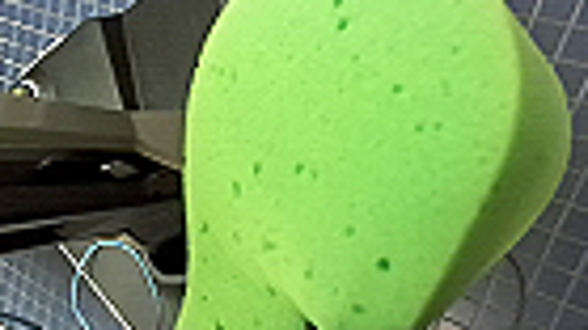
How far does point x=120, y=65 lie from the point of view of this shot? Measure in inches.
20.9 in or so.

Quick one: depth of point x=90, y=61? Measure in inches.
21.0 in or so.

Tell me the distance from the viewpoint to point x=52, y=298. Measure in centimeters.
Close to 97.2 cm.

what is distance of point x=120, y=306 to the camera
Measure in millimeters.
I'd estimate 499 mm.

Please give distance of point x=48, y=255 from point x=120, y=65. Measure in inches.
Estimated: 27.9 in.

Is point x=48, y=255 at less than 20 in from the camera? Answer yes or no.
no

